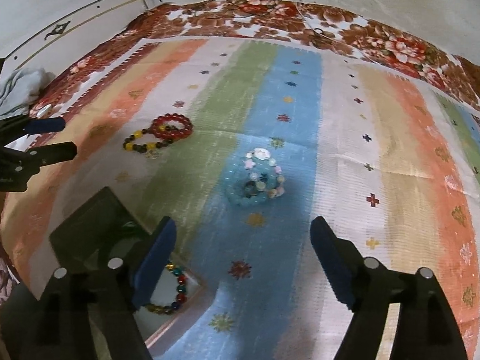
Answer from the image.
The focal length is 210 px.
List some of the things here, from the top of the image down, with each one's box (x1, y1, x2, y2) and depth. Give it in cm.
red bead bracelet: [150, 113, 193, 141], 33.0 cm
multicolored bead bracelet: [123, 114, 193, 154], 31.9 cm
open jewelry box: [50, 187, 213, 356], 19.3 cm
multicolored bead bracelet: [145, 262, 187, 315], 17.1 cm

